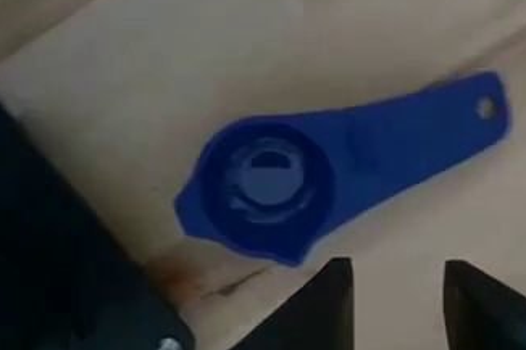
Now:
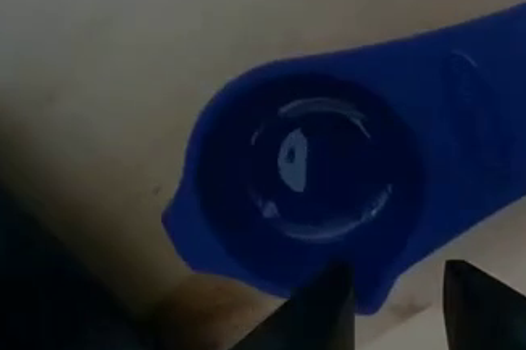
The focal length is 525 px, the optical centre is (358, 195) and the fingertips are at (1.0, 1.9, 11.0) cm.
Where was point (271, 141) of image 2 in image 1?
[245, 160]
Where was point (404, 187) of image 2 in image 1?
[322, 191]
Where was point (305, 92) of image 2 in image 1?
[273, 136]
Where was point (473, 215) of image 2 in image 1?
[360, 208]
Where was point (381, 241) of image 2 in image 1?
[306, 223]
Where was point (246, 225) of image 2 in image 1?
[227, 212]
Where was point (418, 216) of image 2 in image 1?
[329, 208]
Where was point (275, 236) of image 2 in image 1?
[243, 219]
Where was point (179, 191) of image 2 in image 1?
[186, 188]
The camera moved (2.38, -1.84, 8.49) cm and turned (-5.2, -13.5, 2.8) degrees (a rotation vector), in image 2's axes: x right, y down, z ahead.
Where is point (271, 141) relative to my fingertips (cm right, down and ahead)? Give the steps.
Match in image 1: (245, 160)
Lens distortion: small
Corrected for the turn = (245, 160) rotated by (5.2, 13.5, -2.8) degrees = (367, 115)
Parallax in x = 367 - 271 = 96 px
Pixels from centre = 367 - 358 = 9 px
Depth = (focal length · move right - pixels from centre · move ahead) / parallax = (525 · 2.38 - 9 · 8.49) / 96 = (1249.5 - 76.41) / 96 = 1173.09 / 96 = 12.2 cm
Right of the camera = (x - centre x) · depth / focal length = (271 - 358) · 12.2 / 525 = -2.0 cm
Down from the camera = (y - centre y) · depth / focal length = (141 - 195) · 12.2 / 525 = -1.3 cm
Offset = (right, down, depth) - fingertips = (-2.0, -1.3, 12.2) - (1.0, 1.9, 11.0) = (-3.0, -3.2, 1.2) cm
Between the fingers? no
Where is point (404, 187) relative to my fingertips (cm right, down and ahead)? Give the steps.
Match in image 1: (322, 191)
Lens distortion: small
Corrected for the turn = (322, 191) rotated by (5.2, 13.5, -2.8) degrees = (445, 141)
Parallax in y = 141 - 187 = -46 px
Pixels from centre = 141 - 195 = -54 px
Depth = (focal length · move down - pixels from centre · move ahead) / parallax = (525 · (-1.84) - (-54) · 8.49) / (-46) = (-966 - (-458.46)) / (-46) = -507.54 / (-46) = 11.0 cm
Right of the camera = (x - centre x) · depth / focal length = (404 - 358) · 11.0 / 525 = 1.0 cm
Down from the camera = (y - centre y) · depth / focal length = (187 - 195) · 11.0 / 525 = -0.2 cm
Offset = (right, down, depth) - fingertips = (1.0, -0.2, 11.0) - (1.0, 1.9, 11.0) = (0.0, -2.1, 0.0) cm
Between the fingers? no
